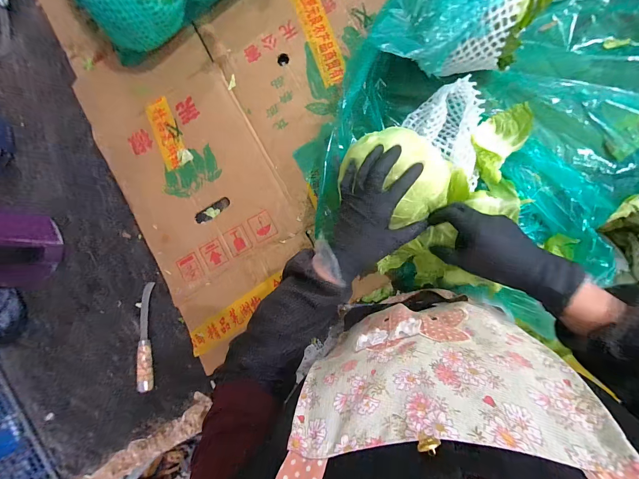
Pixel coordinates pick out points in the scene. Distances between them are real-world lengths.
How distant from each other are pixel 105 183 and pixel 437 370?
70.6 cm

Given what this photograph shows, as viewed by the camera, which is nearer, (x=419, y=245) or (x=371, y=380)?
(x=371, y=380)

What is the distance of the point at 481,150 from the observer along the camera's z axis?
0.42m

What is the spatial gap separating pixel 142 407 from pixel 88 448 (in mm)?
149

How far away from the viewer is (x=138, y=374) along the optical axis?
544mm

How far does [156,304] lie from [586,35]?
0.90 m

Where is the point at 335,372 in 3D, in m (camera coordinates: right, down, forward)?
(0.015, 0.120, 0.256)

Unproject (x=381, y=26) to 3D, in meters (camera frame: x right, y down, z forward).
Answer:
(0.077, -0.267, 0.360)

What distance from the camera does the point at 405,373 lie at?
0.739ft

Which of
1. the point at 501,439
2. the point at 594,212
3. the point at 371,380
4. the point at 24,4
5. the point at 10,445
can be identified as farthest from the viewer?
the point at 24,4

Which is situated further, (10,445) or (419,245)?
(10,445)

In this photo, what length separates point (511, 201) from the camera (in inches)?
17.47

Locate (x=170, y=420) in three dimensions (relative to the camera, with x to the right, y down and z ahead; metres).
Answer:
(-0.291, 0.353, 0.557)

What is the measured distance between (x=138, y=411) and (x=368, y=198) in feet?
2.05

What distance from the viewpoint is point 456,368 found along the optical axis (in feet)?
0.70

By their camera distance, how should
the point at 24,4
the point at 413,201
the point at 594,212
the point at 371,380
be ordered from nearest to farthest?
the point at 371,380 < the point at 413,201 < the point at 594,212 < the point at 24,4

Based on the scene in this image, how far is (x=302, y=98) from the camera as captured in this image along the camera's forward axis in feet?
1.75

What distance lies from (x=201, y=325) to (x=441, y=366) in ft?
1.52

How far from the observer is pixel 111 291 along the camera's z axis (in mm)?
594

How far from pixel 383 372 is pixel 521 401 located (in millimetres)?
93

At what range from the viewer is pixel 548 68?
464 millimetres

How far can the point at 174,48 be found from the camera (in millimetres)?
568
